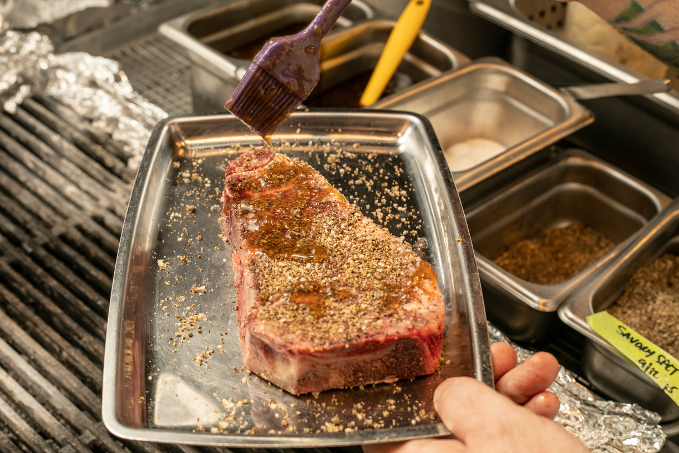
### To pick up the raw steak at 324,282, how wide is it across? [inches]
roughly 4.8 inches

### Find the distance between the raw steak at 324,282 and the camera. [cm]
roughly 58.7 centimetres

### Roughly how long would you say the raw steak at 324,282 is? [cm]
roughly 18.0 centimetres

